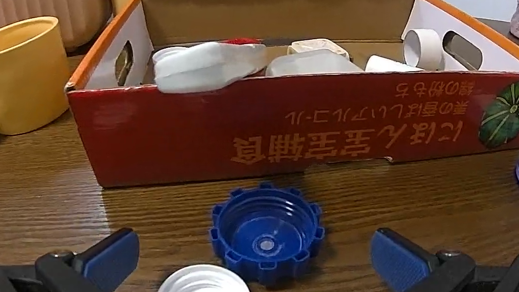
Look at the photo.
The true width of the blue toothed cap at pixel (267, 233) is 5.1 cm.
